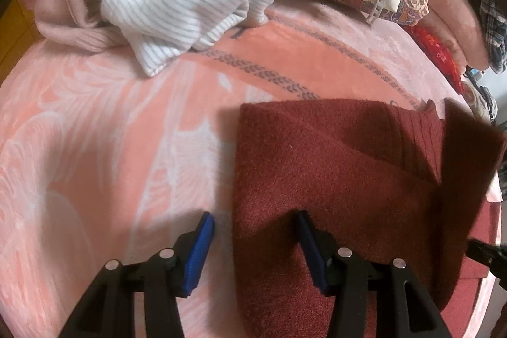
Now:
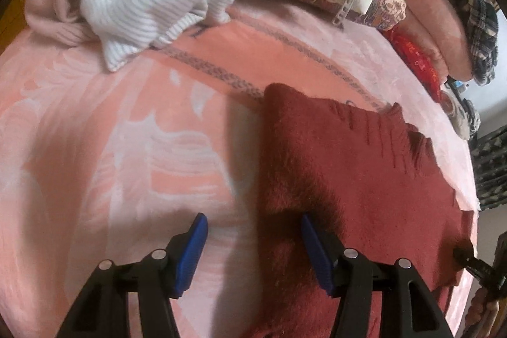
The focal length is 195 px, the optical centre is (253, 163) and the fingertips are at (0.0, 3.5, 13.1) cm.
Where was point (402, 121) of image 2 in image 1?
[437, 118]
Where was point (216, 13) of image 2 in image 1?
[258, 13]
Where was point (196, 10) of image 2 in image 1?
[238, 10]
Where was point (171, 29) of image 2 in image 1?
[213, 29]
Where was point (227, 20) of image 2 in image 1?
[265, 20]
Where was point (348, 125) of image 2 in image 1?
[398, 127]
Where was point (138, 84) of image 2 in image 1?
[183, 89]
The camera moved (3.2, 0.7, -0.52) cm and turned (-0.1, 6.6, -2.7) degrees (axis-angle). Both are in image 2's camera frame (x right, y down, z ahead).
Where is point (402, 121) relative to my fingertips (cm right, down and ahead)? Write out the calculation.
Same point in image 1: (437, 118)
Lens distortion: too large to triangulate
Estimated depth ≈ 21.1 cm
Right of the camera ≈ 21.0 cm
Down from the camera ≈ -6.0 cm
Offset = (right, down, depth) - fingertips = (21.0, -6.0, 21.1) - (0.0, 3.5, 13.1) = (21.0, -9.5, 8.0) cm
Between the fingers? no
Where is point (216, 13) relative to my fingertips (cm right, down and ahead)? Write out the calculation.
Same point in image 1: (258, 13)
Lens distortion: too large to triangulate
Estimated depth ≈ 16.0 cm
Right of the camera ≈ -3.9 cm
Down from the camera ≈ -16.0 cm
Offset = (right, down, depth) - fingertips = (-3.9, -16.0, 16.0) - (0.0, 3.5, 13.1) = (-3.9, -19.5, 2.9) cm
Between the fingers? no
